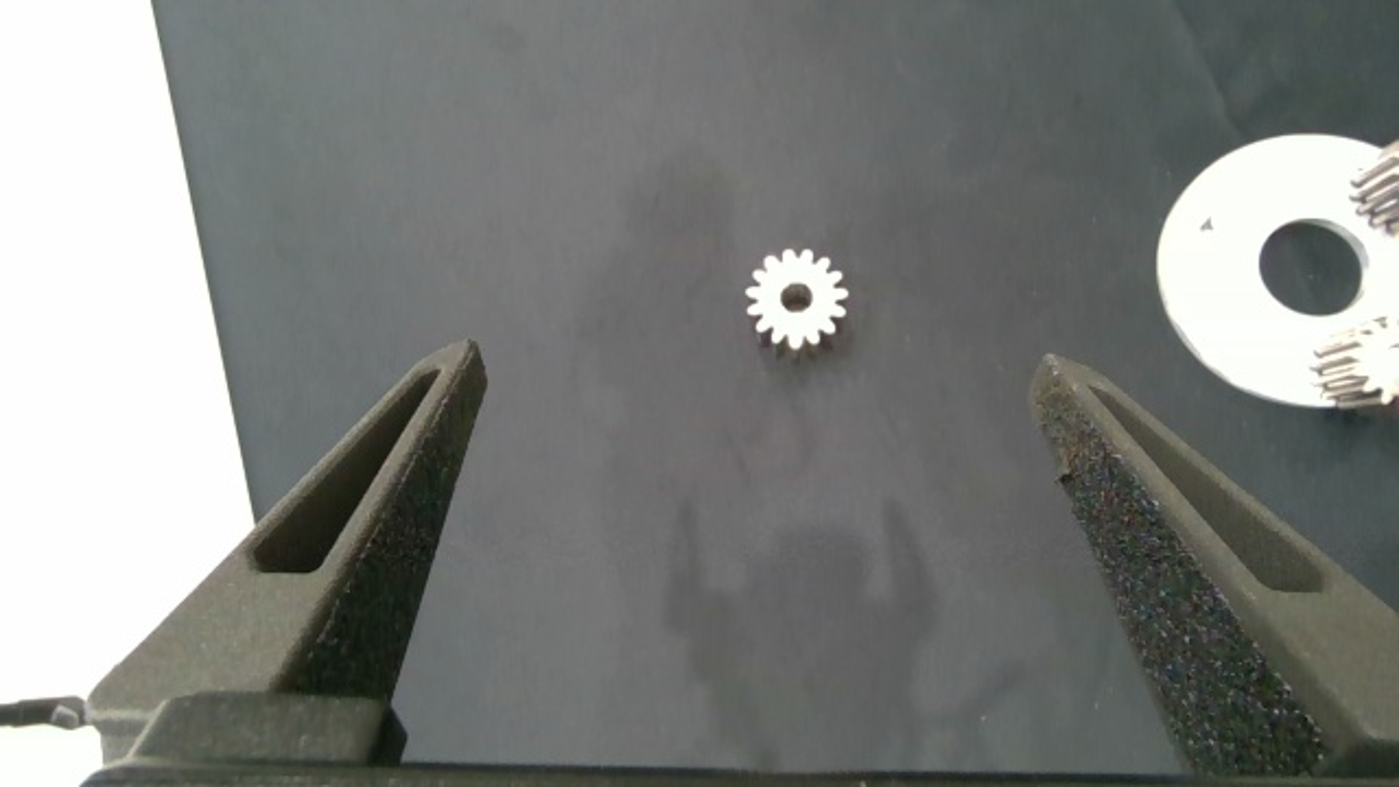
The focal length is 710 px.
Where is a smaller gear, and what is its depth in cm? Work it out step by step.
Location: (798, 294)
Endpoints: (782, 256), (812, 345)
Apparent size = √((812 - 782)² + (345 - 256)²) = 94 px
Actual size ≈ 4.9 cm
Depth = focal length · actual size / apparent size = 710 · 4.9 / 94 = 37.0 cm
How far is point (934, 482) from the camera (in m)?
0.367
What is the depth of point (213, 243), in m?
0.444
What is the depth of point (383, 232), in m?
0.429
